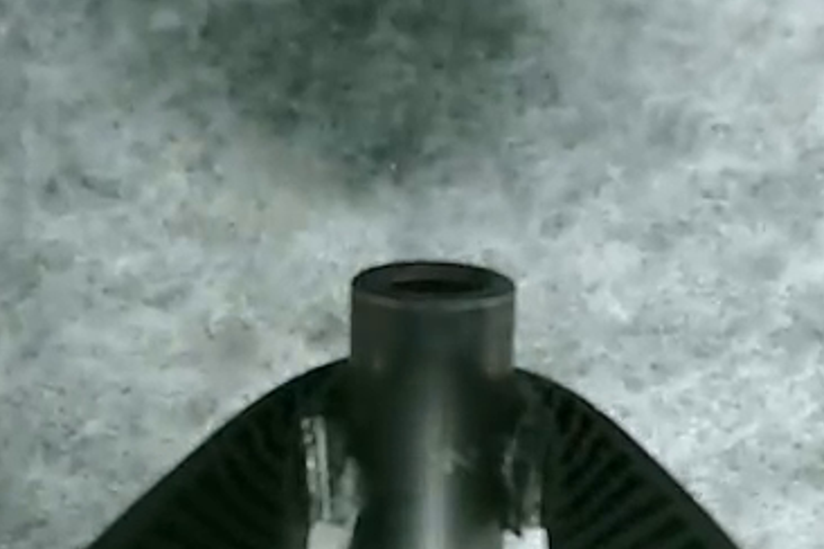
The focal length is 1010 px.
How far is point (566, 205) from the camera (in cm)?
15.3
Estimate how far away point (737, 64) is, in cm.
14.6
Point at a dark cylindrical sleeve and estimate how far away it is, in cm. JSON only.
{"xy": [431, 417], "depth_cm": 10.8}
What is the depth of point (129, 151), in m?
0.149
